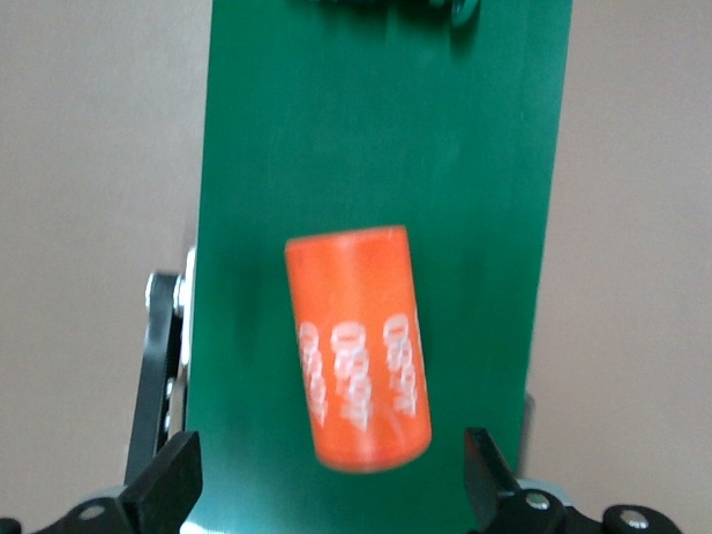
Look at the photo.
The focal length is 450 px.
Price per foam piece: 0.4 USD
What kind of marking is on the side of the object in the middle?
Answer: Columns of white looping marks
what depth is the point at x=343, y=89 at
(Unit: mm) Just the number.
Answer: 184
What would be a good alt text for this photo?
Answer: An orange cylinder with white markings lies on a green surface between black gripper parts.
The orange cylinder @ x=361, y=346 and the point at x=536, y=243: which of them is farther from the lens?
Answer: point at x=536, y=243
From this vantage point, how far off is the point at x=486, y=70 in mm? Just the number.
Answer: 188
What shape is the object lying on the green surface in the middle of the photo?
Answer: A cylinder
Checking: how far is the point at x=5, y=159 from my camera right now in mm? Just the number.
Answer: 237
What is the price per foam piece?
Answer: 0.4 USD
